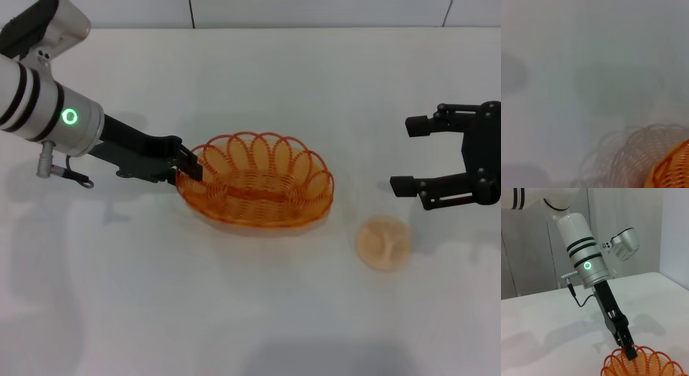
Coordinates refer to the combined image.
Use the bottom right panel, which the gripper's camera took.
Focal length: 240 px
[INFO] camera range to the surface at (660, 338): 54.7 cm
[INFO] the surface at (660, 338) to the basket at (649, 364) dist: 13.7 cm
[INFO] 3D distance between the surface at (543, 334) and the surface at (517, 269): 158.1 cm
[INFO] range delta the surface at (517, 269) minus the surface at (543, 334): 147.1 cm
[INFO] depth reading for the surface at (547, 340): 56.2 cm
